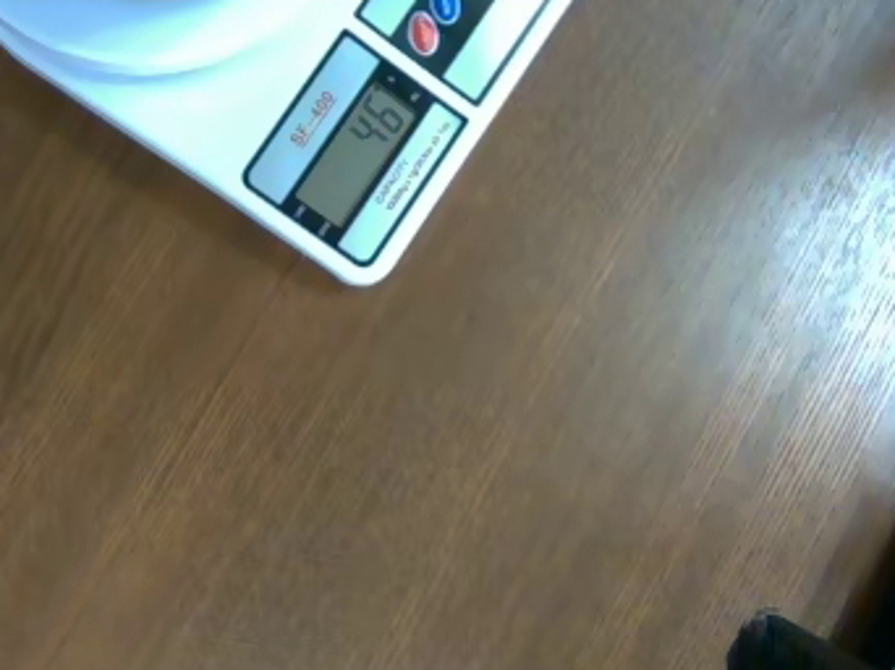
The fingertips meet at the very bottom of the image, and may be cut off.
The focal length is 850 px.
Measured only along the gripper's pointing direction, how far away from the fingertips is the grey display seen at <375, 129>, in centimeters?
approximately 24.1 cm
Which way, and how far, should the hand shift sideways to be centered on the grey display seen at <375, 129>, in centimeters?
right by 1.1 cm
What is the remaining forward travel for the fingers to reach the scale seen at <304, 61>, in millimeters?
approximately 248 mm
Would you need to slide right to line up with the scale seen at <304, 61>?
no
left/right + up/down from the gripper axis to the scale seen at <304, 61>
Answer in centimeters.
left by 1.4 cm, up by 3.2 cm
